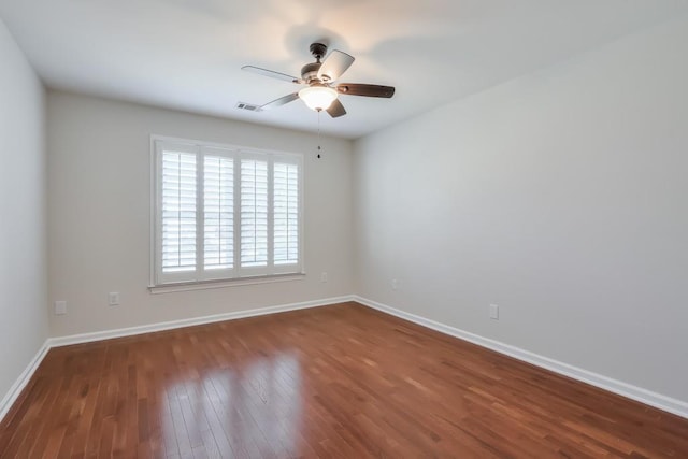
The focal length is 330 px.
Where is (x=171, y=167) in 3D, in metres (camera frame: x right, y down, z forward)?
(-1.99, -0.72, 3.86)

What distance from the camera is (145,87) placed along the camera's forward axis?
10.6 feet

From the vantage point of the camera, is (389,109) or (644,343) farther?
(389,109)

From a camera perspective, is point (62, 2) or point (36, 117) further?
point (36, 117)

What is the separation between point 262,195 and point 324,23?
2.60m

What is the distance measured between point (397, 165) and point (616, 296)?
8.92ft

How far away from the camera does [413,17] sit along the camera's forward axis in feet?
7.10

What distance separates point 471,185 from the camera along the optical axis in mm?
3484

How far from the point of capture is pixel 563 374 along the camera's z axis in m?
2.70

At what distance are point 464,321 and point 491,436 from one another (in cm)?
168

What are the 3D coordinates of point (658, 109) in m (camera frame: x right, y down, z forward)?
(2.12, -0.81, 2.25)

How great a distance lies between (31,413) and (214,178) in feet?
8.78

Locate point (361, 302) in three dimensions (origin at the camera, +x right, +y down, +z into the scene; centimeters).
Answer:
(27, 112, 511)

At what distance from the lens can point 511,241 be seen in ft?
10.2

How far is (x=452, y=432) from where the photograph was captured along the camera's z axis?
1977mm

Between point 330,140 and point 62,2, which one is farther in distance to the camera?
point 330,140

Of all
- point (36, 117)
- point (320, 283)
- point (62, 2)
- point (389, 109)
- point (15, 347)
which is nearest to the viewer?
point (62, 2)

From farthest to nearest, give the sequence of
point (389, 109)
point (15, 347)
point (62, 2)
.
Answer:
point (389, 109), point (15, 347), point (62, 2)

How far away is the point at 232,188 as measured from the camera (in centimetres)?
423

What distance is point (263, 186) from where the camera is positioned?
4.46 m

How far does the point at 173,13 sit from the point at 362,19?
1.21 m

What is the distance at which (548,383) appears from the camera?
102 inches

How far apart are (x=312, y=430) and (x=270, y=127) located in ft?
12.2
